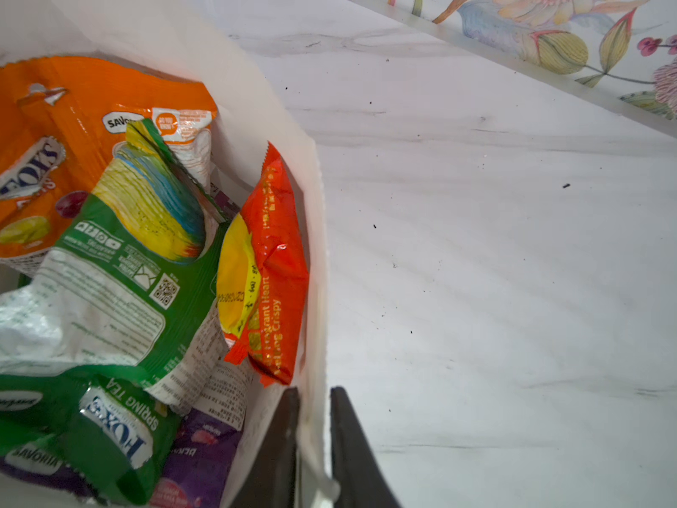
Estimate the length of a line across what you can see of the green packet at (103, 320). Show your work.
True size ≈ 9.2 cm
Edge pixels: (42, 261), (191, 405)
Size in pixels = √((191 − 42)² + (405 − 261)²) = 207 px
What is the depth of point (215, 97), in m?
0.126
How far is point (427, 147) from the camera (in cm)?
34.2
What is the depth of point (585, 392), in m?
0.276
